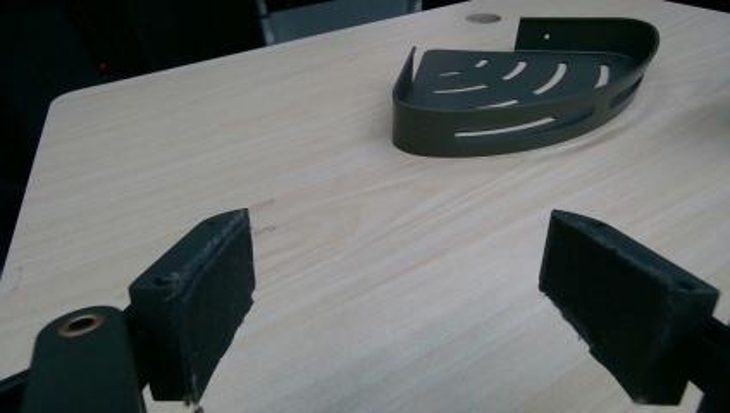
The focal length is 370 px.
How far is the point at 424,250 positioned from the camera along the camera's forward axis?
0.223 metres

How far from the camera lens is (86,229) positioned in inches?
10.01

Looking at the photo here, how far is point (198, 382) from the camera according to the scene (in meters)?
0.071

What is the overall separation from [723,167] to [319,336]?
0.299 m

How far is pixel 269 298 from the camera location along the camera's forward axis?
20.5 cm

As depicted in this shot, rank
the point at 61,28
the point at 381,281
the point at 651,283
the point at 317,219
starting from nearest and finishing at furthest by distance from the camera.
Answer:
the point at 651,283
the point at 381,281
the point at 317,219
the point at 61,28

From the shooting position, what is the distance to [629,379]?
0.073 metres

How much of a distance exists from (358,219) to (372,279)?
4.9 cm

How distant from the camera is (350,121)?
0.338 m

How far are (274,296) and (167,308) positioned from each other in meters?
0.145

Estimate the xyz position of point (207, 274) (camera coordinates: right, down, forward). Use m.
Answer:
(-0.031, 0.014, 0.073)

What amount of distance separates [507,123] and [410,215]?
10.8 cm

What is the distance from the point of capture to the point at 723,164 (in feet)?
0.859

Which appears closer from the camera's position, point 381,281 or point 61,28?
point 381,281

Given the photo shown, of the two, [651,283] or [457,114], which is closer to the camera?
[651,283]

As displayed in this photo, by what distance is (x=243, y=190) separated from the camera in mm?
275

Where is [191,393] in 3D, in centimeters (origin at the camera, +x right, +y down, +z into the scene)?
(-3.2, 3.5, 6.9)
